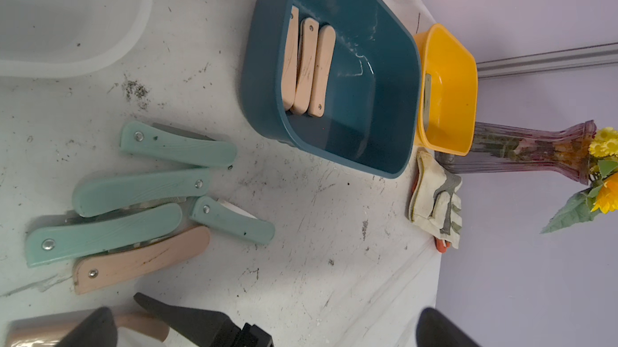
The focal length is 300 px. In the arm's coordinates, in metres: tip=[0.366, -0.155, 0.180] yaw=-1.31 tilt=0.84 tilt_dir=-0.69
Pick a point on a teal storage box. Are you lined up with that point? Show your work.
Teal storage box: pixel (361, 135)
Spot straight below the gripper: (121, 230)
Error right in the picture: about 0.306 m
Error up in the picture: about 0.069 m
Picture right, in the arm's axes = (cos(yaw), sin(yaw)) = (cos(-1.31), sin(-1.31)) = (0.258, -0.966)
Picture up, in the arm's axes = (-sin(yaw), cos(yaw)) = (0.966, 0.258)
Move = error right * picture right + error up * picture up = 0.306 * (0.258, -0.966) + 0.069 * (0.966, 0.258) = (0.146, -0.278) m
Goal = tip + move = (0.366, -0.155) + (0.146, -0.278) = (0.512, -0.433) m
Length of the move = sqrt(0.146^2 + (-0.278)^2) = 0.314 m
Lined up (within 0.02 m)? 0.314 >= 0.02, so no
